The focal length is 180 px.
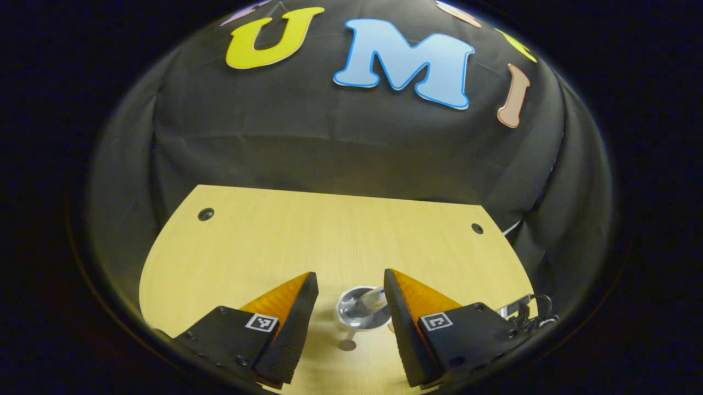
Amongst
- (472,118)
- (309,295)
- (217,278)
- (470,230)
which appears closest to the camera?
(309,295)

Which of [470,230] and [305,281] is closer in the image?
[305,281]

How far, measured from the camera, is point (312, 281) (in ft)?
0.405

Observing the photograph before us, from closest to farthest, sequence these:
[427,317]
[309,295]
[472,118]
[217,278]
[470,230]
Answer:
[427,317] < [309,295] < [217,278] < [472,118] < [470,230]

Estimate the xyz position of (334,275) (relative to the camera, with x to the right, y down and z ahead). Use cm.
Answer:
(-4.0, 20.9, 37.9)

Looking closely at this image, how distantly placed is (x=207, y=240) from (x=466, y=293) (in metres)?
0.781

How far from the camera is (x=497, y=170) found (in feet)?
1.540

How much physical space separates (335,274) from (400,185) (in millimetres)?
411

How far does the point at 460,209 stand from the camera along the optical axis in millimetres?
672

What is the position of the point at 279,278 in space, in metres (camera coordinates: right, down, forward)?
(-0.167, 0.210, 0.342)

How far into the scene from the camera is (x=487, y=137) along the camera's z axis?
1.360 feet

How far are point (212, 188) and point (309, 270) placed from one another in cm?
56.5

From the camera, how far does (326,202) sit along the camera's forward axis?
0.599 metres

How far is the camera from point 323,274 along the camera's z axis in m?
0.377

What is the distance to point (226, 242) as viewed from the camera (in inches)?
15.12

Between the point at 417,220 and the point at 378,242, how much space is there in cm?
19.2

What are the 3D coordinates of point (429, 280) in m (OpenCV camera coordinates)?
(0.213, 0.255, 0.396)

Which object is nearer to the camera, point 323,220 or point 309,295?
point 309,295

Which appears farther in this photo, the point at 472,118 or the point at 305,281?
the point at 472,118

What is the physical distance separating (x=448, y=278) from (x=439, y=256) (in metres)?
0.091

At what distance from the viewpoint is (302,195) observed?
611 mm

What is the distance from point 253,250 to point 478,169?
792 mm

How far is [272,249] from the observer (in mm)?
404
